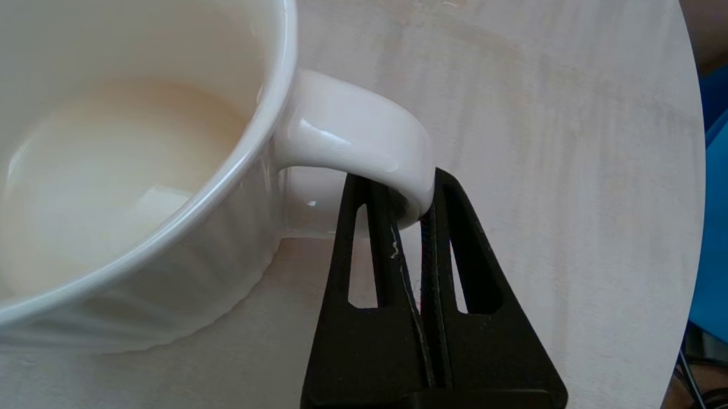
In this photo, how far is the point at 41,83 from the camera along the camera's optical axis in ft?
0.414

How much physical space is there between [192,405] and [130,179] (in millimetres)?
71

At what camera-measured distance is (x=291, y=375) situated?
0.141 m

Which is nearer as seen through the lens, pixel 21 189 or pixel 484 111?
pixel 21 189

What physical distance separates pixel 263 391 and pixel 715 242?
43.3 centimetres

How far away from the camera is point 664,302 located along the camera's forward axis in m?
0.165

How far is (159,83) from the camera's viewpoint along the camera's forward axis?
0.451 feet

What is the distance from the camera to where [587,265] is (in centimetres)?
16.5

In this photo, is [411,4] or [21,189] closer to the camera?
[21,189]

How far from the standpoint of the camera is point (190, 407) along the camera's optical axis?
0.134m

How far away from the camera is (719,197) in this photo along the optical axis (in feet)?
1.254

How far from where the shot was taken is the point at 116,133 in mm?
140

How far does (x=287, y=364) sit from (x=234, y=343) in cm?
1.8

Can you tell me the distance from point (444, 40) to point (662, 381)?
152 millimetres

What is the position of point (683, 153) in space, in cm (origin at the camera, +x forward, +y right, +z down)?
(18.6, 13.5, -2.2)

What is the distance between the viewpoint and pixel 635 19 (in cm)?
20.5

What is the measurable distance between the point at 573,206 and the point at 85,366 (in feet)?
0.568

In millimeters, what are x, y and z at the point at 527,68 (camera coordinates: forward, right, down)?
(188, 69, -58)

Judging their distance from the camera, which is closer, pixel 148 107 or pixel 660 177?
pixel 148 107

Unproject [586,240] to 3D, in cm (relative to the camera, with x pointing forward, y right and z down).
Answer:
(16.8, 8.4, 1.3)

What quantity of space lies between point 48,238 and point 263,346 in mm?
71
